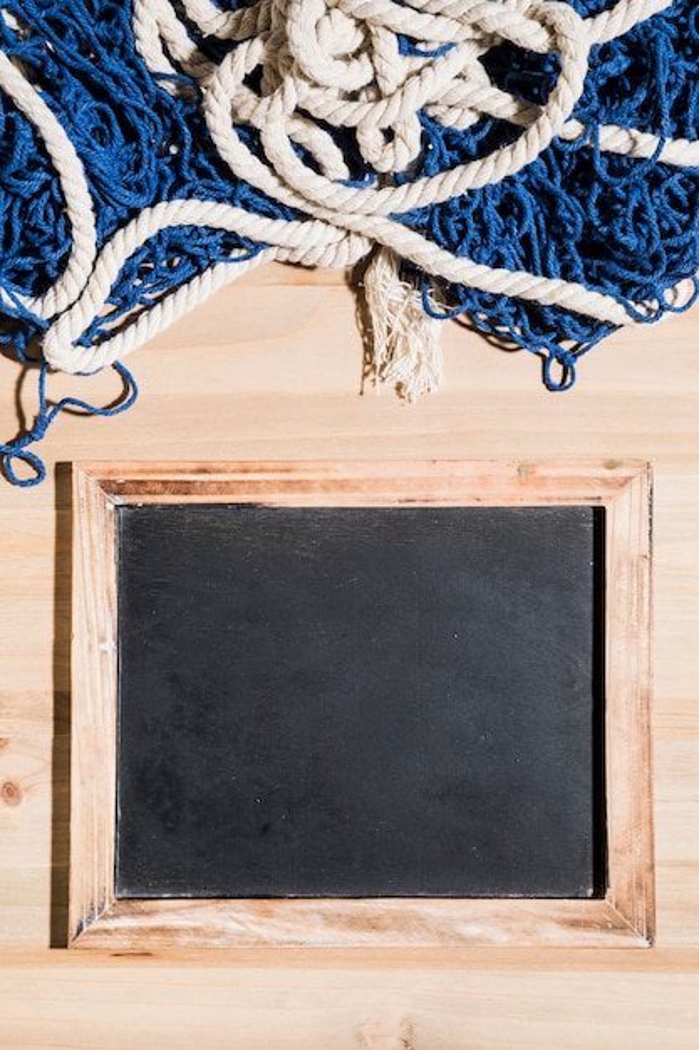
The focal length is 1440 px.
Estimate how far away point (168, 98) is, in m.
0.666
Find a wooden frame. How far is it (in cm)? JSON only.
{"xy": [366, 914], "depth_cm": 69.3}
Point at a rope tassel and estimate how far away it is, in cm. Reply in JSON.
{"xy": [401, 329], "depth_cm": 68.6}
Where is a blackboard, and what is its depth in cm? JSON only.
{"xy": [361, 706], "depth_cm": 69.5}
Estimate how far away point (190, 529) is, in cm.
69.7
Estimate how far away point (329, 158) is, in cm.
65.9
